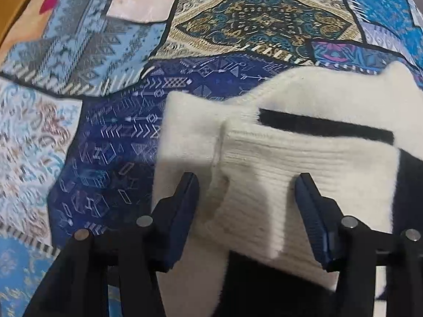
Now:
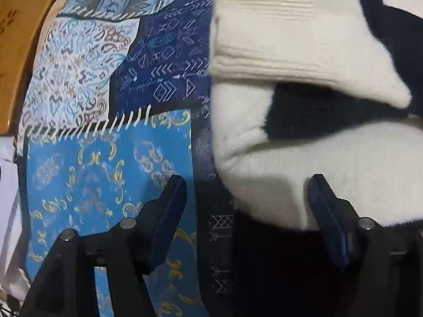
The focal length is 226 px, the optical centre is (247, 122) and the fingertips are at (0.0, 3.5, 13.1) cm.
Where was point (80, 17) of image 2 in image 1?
[20, 82]
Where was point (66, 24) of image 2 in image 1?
[5, 91]
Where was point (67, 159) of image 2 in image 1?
[21, 261]
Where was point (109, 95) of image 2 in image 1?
[49, 220]
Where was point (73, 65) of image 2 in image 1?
[12, 158]
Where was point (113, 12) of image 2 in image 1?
[57, 78]
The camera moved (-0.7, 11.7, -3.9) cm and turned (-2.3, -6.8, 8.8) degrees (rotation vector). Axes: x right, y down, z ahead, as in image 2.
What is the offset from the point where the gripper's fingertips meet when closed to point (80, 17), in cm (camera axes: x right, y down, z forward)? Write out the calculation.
Match in image 1: (20, 82)
Lens distortion: too large to triangulate
Depth ≈ 19.6 cm
Right of the camera ≈ -20.4 cm
Down from the camera ≈ -12.8 cm
Offset = (right, down, depth) - fingertips = (-20.4, -12.8, 19.6) - (0.0, 3.5, 13.1) = (-20.4, -16.3, 6.5) cm
Between the fingers? no
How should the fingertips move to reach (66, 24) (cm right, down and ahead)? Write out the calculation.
Match in image 1: (5, 91)
Lens distortion: too large to triangulate
Depth ≈ 18.4 cm
Right of the camera ≈ -21.6 cm
Down from the camera ≈ -11.7 cm
Offset = (right, down, depth) - fingertips = (-21.6, -11.7, 18.4) - (0.0, 3.5, 13.1) = (-21.6, -15.2, 5.3) cm
Between the fingers? no
